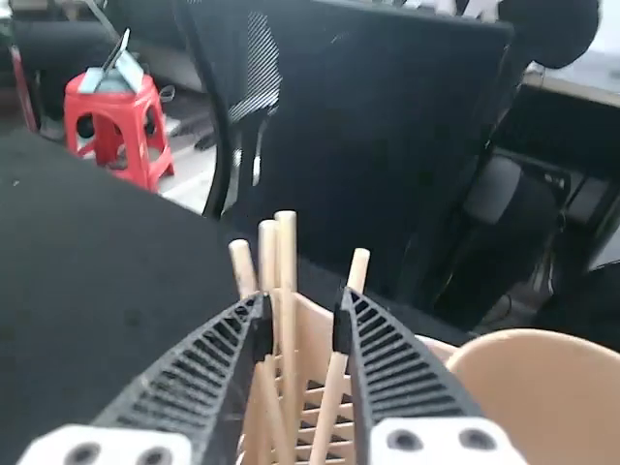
[INFO] closer to camera (the surface at (30, 151) vs the surface at (44, 213)): the surface at (44, 213)
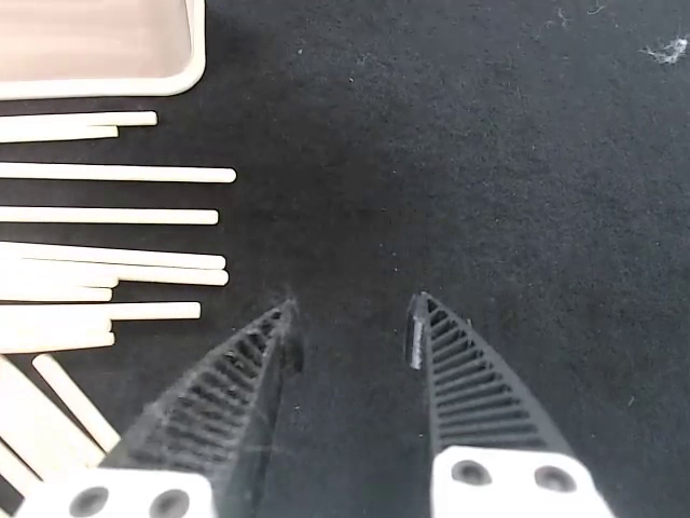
[INFO] closer to camera (the surface at (142, 18) vs the surface at (490, 39)): the surface at (142, 18)
